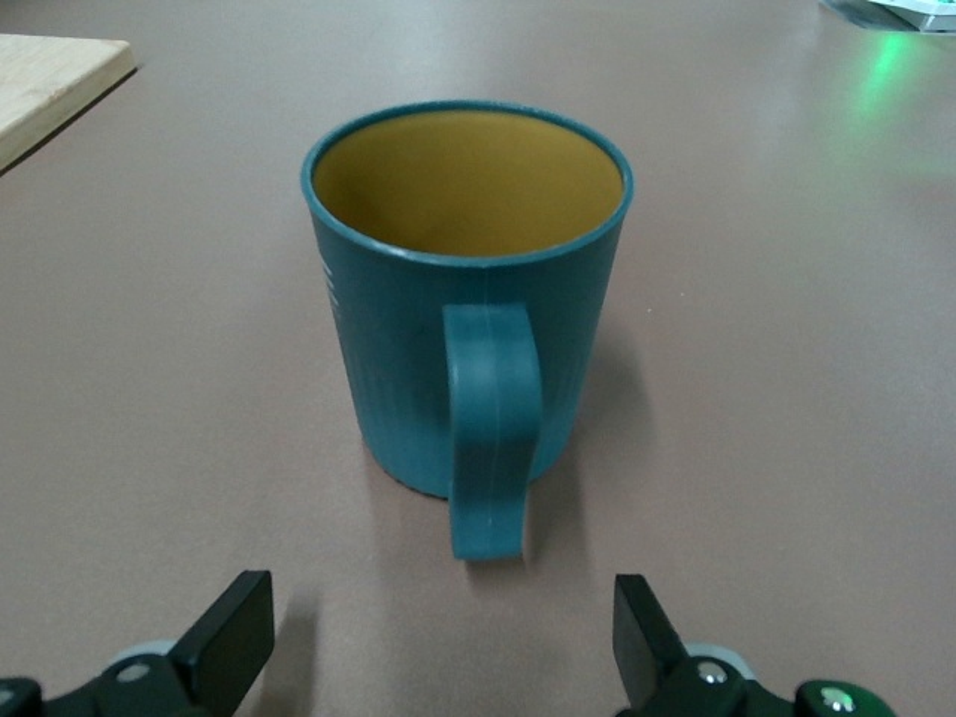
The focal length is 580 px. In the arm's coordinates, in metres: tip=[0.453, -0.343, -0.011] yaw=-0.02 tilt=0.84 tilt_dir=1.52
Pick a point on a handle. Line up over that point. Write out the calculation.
Handle: pixel (493, 426)
Where the gripper would land: (446, 583)
Error right in the image ≈ 0.011 m
Error up in the image ≈ 0.003 m
Image right, in the arm's axes = (cos(yaw), sin(yaw)) = (cos(-0.02), sin(-0.02)) = (1.000, -0.020)
Image up, in the arm's axes = (-sin(yaw), cos(yaw)) = (0.020, 1.000)
Move = error right × image right + error up × image up = 0.011 × (1.000, -0.020) + 0.003 × (0.020, 1.000) = (0.011, 0.003) m
Target = tip + move = (0.453, -0.343) + (0.011, 0.003) = (0.464, -0.340) m
Length of the move = √(0.011² + 0.003²) = 0.011 m
Already lined up (within 0.02 m)? 0.011 < 0.02, so yes
